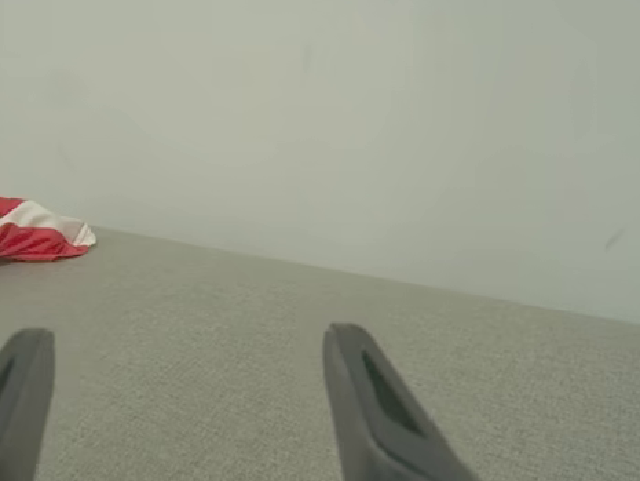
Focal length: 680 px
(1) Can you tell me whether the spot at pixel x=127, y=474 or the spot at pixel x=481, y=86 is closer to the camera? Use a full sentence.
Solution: Of the spot at pixel x=127, y=474 and the spot at pixel x=481, y=86, the camera is closer to the spot at pixel x=127, y=474.
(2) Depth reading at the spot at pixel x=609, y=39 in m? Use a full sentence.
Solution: Measured from the camera, the spot at pixel x=609, y=39 is 0.558 m away.
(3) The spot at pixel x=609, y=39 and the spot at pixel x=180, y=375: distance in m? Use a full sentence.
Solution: The segment joining the spot at pixel x=609, y=39 and the spot at pixel x=180, y=375 has a length of 0.415 m.
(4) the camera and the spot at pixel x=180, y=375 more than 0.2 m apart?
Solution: Yes.
